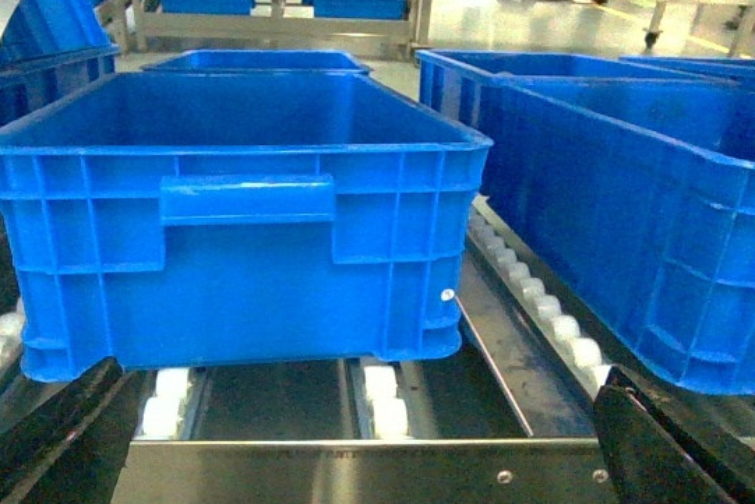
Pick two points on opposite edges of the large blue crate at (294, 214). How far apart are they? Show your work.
True size ~ 28.5 cm
Edges: (8, 232), (469, 204)
Size in pixels = sqrt((469 - 8)**2 + (232 - 204)**2) = 462 px
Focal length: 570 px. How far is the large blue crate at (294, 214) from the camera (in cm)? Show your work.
Distance from the camera = focal length * true size / size in pixels = 570 * 28.5 / 462 = 35.2 cm
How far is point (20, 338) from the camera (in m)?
0.444
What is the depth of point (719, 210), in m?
0.341
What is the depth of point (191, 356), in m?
0.384
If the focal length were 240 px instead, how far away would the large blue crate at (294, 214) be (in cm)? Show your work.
Distance from the camera = focal length * true size / size in pixels = 240 * 28.5 / 462 = 14.8 cm
